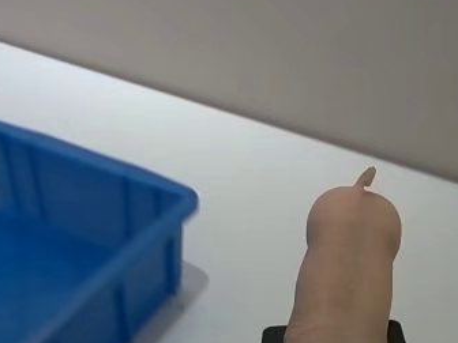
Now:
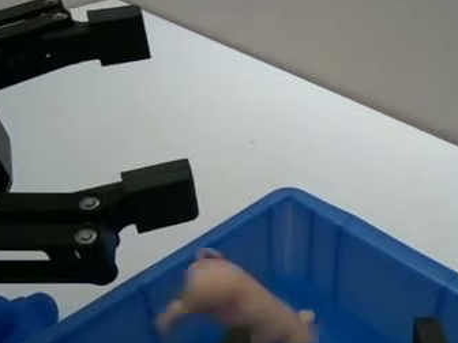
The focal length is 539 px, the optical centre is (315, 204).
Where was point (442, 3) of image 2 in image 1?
out of view
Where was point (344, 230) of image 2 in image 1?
[34, 147]
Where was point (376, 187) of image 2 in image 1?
[99, 134]
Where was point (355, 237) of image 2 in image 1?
[44, 151]
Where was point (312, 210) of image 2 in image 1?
[2, 134]
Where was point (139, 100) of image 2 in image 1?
out of view
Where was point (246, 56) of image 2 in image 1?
out of view
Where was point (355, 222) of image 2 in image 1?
[44, 139]
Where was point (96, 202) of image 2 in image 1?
moved
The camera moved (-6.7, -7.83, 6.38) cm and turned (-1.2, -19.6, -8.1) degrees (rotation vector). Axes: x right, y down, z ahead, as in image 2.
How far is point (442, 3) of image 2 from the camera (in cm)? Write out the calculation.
Match in image 1: out of view, so can't triangulate
Estimated depth: about 49.5 cm
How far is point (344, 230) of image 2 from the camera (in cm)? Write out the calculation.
Match in image 1: (34, 147)
Lens distortion: small
Without the rotation = (34, 147) rotated by (1.2, 19.6, 8.1) degrees = (249, 119)
Shift in y = 119 - 230 = -111 px
Pixels from centre = 119 - 204 = -85 px
Depth = (focal length * move down - pixels from centre * move ahead) / shift = (539 * (-7.83) - (-85) * 6.38) / (-111) = (-4220.37 - (-542.3)) / (-111) = -3678.07 / (-111) = 33.1 cm
